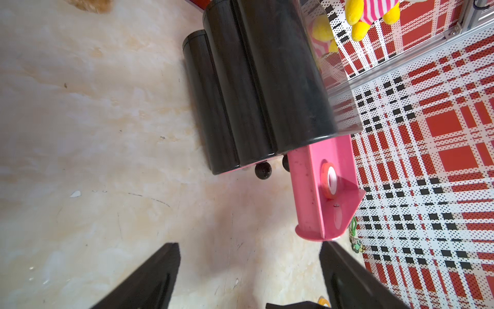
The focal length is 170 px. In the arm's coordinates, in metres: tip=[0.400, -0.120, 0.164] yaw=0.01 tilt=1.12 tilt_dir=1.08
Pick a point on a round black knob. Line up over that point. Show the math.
Round black knob: pixel (263, 168)
Going straight down, the gripper lands at: (154, 244)
Offset right in the picture ≈ 0.143 m
Offset up in the picture ≈ 0.111 m
Picture right, in the arm's axes = (cos(yaw), sin(yaw)) = (cos(0.01), sin(0.01)) = (1.000, 0.010)
Picture up, in the arm's axes = (-sin(yaw), cos(yaw)) = (-0.010, 1.000)
Move = offset right × picture right + offset up × picture up = 0.143 × (1.000, 0.010) + 0.111 × (-0.010, 1.000) = (0.142, 0.112) m
Goal = tip + move = (0.400, -0.120) + (0.142, 0.112) = (0.542, -0.008) m
Length of the move = √(0.142² + 0.112²) = 0.181 m
Lined up to begin with (within 0.02 m)? 0.181 ≥ 0.02, so no
